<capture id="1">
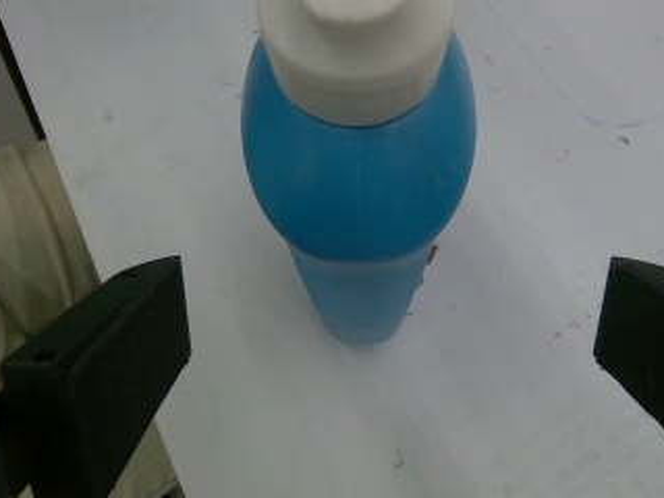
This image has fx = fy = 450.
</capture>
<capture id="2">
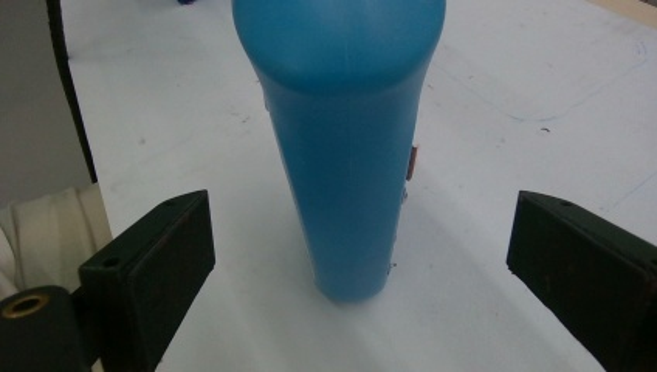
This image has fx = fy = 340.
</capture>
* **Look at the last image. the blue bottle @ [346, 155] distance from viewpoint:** 91 mm
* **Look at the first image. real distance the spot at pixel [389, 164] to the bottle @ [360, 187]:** 7 mm
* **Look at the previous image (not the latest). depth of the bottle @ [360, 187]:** 87 mm
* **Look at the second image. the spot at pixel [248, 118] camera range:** 290 mm
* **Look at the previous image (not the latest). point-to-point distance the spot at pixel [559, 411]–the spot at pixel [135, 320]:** 222 mm
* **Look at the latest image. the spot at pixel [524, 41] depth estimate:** 324 mm
